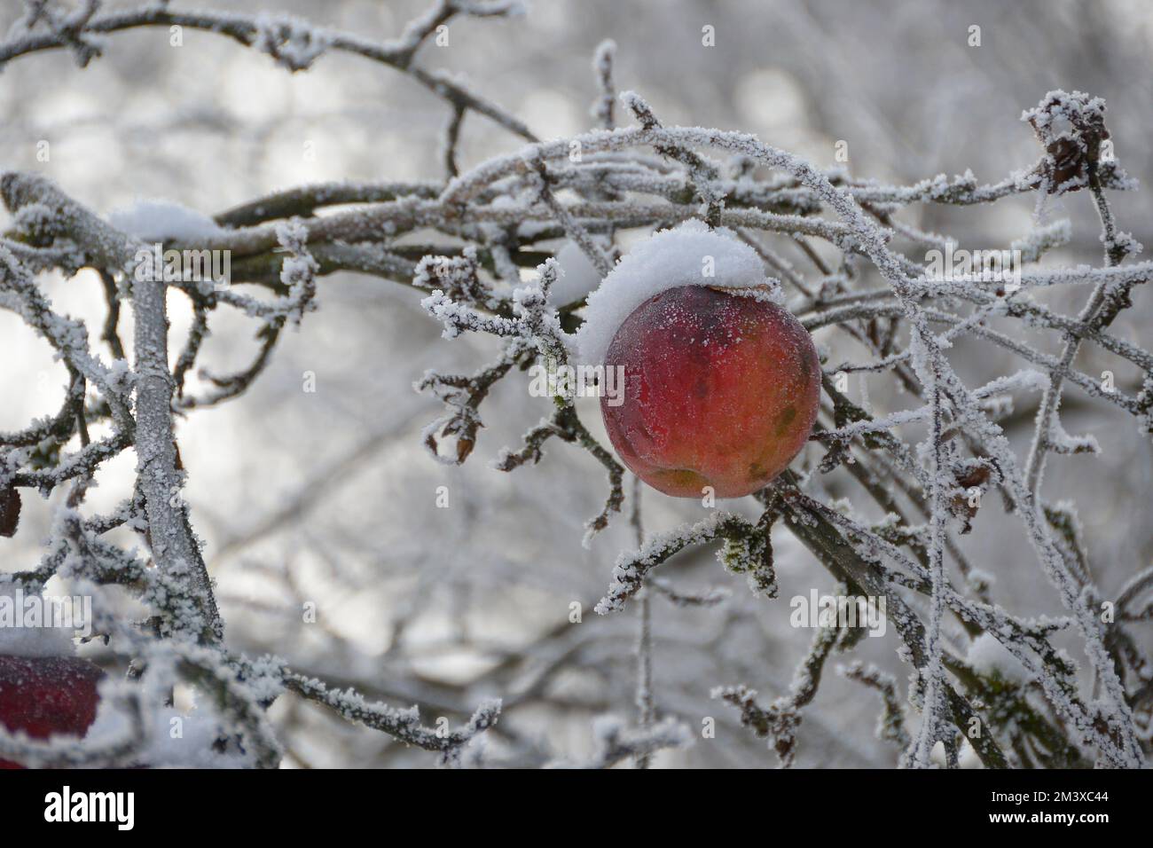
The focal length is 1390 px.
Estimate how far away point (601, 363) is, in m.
0.458
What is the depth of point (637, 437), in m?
0.441
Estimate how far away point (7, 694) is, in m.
0.415
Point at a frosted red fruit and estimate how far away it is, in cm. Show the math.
Position in the image: (711, 391)
Opposite edges: (612, 444), (811, 338)
Size in pixels = √((811 − 612)² + (444 − 338)²) = 225 px
Physical size ≈ 7.0 cm
Distance = focal length × physical size / size in pixels = 1390 × 7.0 / 225 = 43.2 cm
